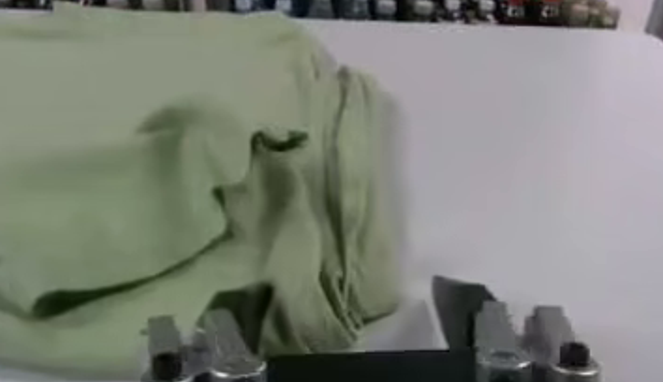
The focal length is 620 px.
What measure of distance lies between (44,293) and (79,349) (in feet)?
0.09

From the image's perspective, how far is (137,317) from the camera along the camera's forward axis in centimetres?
21.5

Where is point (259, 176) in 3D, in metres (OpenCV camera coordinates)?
(-0.029, -0.006, 0.254)

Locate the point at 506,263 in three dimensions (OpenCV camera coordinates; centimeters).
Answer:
(7.2, 3.0, 25.1)

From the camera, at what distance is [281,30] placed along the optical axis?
0.46 m

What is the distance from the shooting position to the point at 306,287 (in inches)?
8.28

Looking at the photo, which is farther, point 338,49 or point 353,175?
point 338,49

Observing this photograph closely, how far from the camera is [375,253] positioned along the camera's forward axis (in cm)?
24.3

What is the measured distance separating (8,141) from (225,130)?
12.8cm

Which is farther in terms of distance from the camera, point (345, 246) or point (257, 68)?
point (257, 68)

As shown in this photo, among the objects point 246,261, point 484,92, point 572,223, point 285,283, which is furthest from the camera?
point 484,92

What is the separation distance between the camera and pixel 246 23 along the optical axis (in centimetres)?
47.9

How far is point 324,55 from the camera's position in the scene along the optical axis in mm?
424

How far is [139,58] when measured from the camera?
413mm

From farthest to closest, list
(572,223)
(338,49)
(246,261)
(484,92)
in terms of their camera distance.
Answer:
(338,49), (484,92), (572,223), (246,261)

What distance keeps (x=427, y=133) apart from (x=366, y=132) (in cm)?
5.0

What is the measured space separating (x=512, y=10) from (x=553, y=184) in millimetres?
1093

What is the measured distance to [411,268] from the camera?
247mm

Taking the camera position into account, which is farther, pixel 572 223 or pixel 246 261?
pixel 572 223

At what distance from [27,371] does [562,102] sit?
32.8 centimetres

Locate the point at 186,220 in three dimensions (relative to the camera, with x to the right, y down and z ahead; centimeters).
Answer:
(-5.6, 1.1, 24.4)

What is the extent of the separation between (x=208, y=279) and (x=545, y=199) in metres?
0.16

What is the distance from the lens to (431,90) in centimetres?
39.4
